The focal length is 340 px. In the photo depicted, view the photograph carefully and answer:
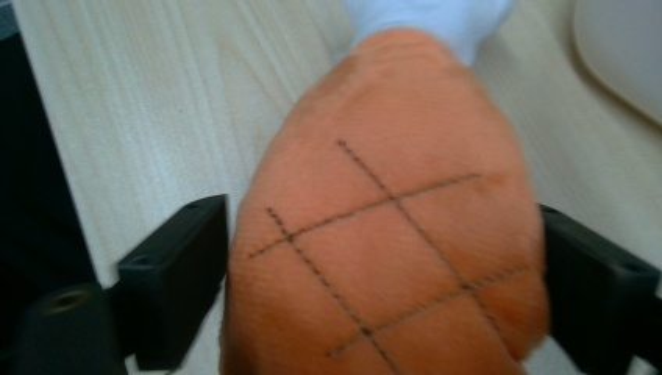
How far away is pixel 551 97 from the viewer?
0.411ft

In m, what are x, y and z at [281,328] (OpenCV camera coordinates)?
(-0.009, 0.027, 0.066)

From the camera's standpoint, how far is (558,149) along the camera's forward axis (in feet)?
0.40

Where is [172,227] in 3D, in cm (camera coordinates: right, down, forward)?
(-3.5, 0.9, 7.4)

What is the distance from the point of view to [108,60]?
0.423ft

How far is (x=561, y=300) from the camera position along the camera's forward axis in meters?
0.07

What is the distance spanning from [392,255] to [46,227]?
226 mm

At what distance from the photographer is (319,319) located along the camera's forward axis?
64mm

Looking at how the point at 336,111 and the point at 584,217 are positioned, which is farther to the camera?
the point at 584,217

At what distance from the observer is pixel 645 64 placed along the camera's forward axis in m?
0.11

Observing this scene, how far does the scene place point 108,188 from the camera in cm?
11.9

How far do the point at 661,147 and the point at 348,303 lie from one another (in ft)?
0.43

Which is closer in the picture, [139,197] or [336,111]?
[336,111]

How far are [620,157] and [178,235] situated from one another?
14.5cm

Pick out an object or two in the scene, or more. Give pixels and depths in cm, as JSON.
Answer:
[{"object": "bin", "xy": [623, 53], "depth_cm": 11.0}, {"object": "toy", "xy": [391, 235], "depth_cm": 6.7}]

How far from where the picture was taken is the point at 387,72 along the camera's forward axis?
85 millimetres

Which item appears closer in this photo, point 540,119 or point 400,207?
point 400,207

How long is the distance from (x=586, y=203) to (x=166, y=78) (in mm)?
158
